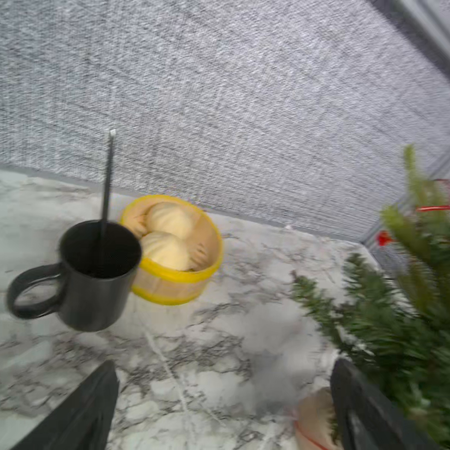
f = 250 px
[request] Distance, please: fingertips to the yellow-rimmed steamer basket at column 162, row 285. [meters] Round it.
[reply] 0.25 meters.
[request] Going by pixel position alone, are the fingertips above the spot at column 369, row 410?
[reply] Yes.
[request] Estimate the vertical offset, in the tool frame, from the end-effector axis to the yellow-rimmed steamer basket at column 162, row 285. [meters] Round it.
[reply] 0.12 meters down.
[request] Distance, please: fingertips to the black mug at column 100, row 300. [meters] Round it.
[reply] 0.20 meters.
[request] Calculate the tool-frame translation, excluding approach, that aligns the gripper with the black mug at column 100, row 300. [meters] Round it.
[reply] 0.12 meters left / 0.09 meters down.
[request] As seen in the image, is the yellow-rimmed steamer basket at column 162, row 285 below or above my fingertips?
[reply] Above.
